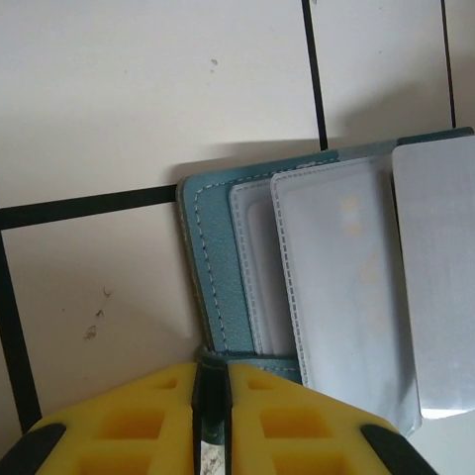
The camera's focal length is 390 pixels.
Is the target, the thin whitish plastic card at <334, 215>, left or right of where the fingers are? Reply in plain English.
The thin whitish plastic card at <334, 215> lies to the gripper's right.
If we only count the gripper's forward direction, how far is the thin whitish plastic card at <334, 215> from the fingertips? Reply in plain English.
The remaining forward travel before the fingers are even with the thin whitish plastic card at <334, 215> is 29 millimetres.
